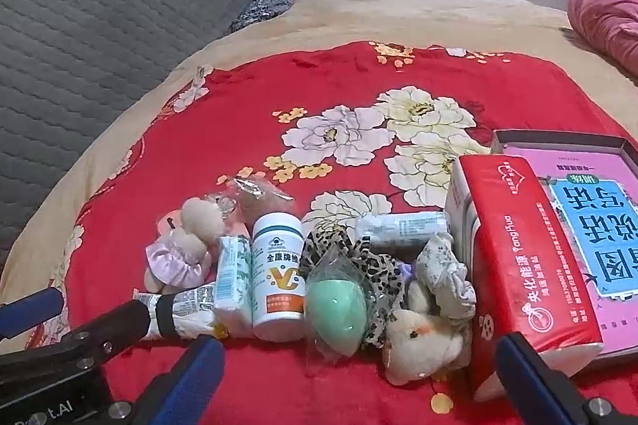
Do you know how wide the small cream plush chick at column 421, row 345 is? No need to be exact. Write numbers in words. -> Five centimetres.
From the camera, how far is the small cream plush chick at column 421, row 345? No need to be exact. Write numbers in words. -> Twenty-two centimetres.
